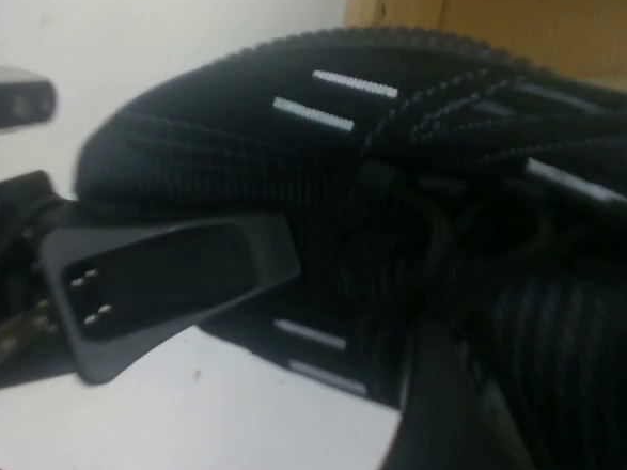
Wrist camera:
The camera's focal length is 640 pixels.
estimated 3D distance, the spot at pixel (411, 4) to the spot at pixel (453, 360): 0.372 metres
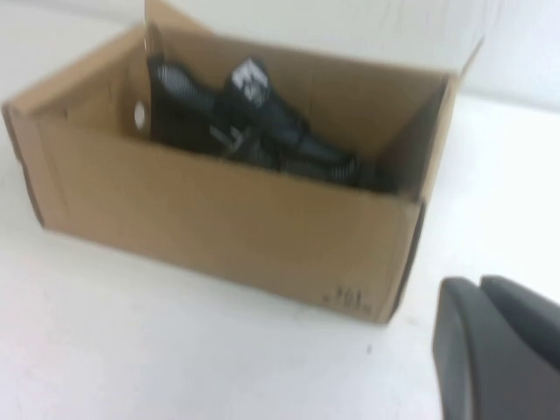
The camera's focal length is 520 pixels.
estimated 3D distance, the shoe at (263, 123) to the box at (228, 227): 0.141 metres
